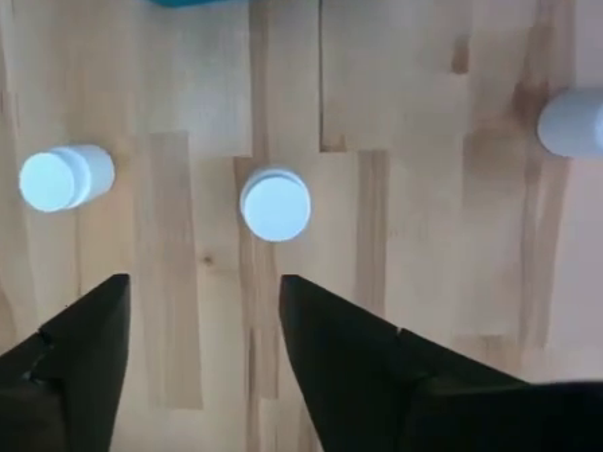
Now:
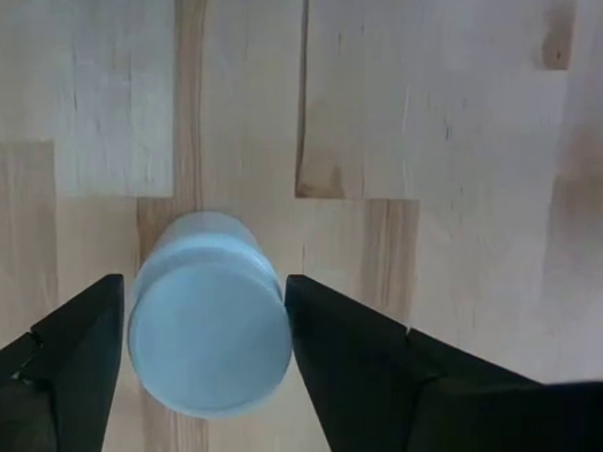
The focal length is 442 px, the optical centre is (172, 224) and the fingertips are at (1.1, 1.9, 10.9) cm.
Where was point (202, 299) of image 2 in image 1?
[276, 193]
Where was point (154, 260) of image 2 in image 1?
[248, 184]
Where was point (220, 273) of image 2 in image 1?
[281, 181]
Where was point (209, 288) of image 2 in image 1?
[279, 188]
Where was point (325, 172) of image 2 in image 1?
[336, 138]
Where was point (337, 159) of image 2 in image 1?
[342, 130]
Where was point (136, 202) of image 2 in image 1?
[233, 160]
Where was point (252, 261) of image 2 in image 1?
[296, 178]
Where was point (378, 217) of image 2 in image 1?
[367, 161]
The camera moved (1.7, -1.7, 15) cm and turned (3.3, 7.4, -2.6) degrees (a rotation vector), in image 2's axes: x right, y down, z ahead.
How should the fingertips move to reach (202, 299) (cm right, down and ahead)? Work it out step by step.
In image 1: (276, 193)
Lens distortion: small
Without the rotation = (276, 193) rotated by (-3.3, -7.4, 2.6) degrees = (218, 222)
Disparity in y = 222 − 299 = -77 px
Pixels from centre = 222 − 224 = -2 px
Depth = (focal length × move down − pixels from centre × move ahead) / disparity = (442 × (-1.7) − (-2) × 15) / (-77) = (-751.4 − (-30)) / (-77) = -721.4 / (-77) = 9.4 cm
Right of the camera = (x − centre x) × depth / focal length = (202 − 172) × 9.4 / 442 = 0.6 cm
Down from the camera = (y − centre y) × depth / focal length = (299 − 224) × 9.4 / 442 = 1.6 cm
Offset = (right, down, depth) − fingertips = (0.6, 1.6, 9.4) − (1.1, 1.9, 10.9) = (-0.5, -0.3, -1.5) cm
Would closing now pinch that exact spot? yes
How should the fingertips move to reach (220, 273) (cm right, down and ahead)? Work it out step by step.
In image 1: (281, 181)
Lens distortion: small
Without the rotation = (281, 181) rotated by (-3.3, -7.4, 2.6) degrees = (223, 211)
Disparity in y = 211 − 273 = -62 px
Pixels from centre = 211 − 224 = -13 px
Depth = (focal length × move down − pixels from centre × move ahead) / disparity = (442 × (-1.7) − (-13) × 15) / (-62) = (-751.4 − (-195)) / (-62) = -556.4 / (-62) = 9.0 cm
Right of the camera = (x − centre x) × depth / focal length = (220 − 172) × 9.0 / 442 = 1.0 cm
Down from the camera = (y − centre y) × depth / focal length = (273 − 224) × 9.0 / 442 = 1.0 cm
Offset = (right, down, depth) − fingertips = (1.0, 1.0, 9.0) − (1.1, 1.9, 10.9) = (-0.1, -0.9, -1.9) cm
Would closing now pinch that exact spot? maybe
